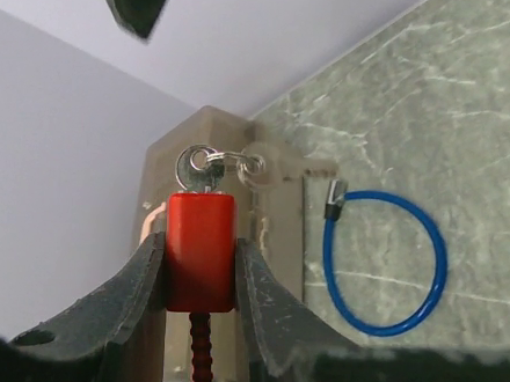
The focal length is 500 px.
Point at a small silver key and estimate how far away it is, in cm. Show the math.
Pixel: (199, 169)
Edge pixels: (176, 169), (224, 169)
Size in pixels = 224 - 176 = 48 px
Real size ≈ 1.4 cm
Depth = focal length * real size / size in pixels = 500 * 1.4 / 48 = 14.6 cm
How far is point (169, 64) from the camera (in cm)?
98.9
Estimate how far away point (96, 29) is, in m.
0.92
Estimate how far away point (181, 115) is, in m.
1.08
